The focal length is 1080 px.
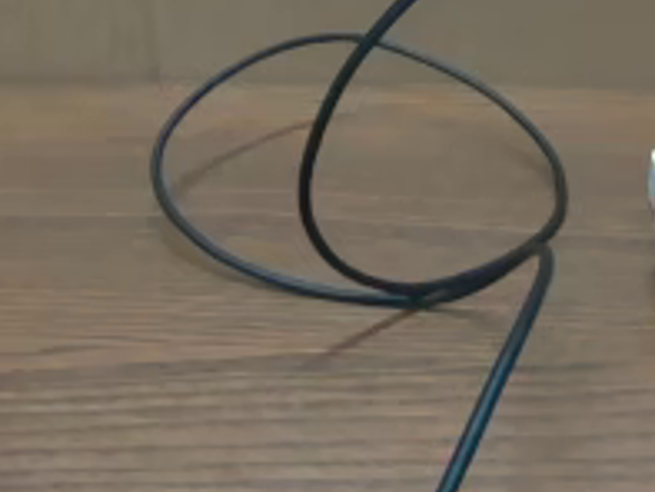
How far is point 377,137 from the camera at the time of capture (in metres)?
0.57

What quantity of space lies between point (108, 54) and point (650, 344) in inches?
14.88

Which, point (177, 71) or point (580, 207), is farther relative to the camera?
point (177, 71)

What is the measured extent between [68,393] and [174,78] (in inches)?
11.45

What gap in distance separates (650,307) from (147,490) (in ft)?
0.68

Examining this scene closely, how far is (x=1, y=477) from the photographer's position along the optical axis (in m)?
0.37

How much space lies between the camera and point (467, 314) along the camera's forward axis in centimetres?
43.6

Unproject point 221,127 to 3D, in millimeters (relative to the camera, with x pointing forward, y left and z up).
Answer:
(589, 58, 65)

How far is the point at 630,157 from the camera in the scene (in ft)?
1.78

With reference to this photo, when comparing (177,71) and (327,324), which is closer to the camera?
(327,324)

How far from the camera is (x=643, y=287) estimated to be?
1.457ft

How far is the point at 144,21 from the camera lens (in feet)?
2.08

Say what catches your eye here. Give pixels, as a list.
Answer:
- charger (480, 427)

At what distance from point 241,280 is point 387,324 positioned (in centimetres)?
6.9

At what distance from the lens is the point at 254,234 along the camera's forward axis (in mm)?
492

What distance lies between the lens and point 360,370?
408 mm

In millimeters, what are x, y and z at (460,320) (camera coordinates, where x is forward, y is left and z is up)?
(432, -53, -29)

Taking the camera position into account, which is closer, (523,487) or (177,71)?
(523,487)
